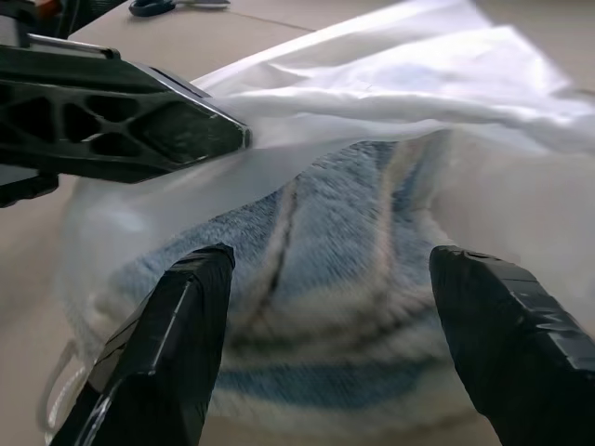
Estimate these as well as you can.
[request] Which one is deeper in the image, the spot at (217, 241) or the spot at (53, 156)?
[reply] The spot at (217, 241)
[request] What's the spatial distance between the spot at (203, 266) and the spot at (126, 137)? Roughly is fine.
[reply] 4 cm
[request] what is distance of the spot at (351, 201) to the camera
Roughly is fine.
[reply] 11 cm
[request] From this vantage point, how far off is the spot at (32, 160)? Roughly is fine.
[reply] 9 cm
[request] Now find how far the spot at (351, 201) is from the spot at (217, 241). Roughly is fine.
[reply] 4 cm
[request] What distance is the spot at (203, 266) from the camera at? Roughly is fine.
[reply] 8 cm
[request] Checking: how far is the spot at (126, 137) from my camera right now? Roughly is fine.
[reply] 10 cm
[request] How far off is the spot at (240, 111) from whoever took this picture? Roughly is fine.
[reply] 11 cm
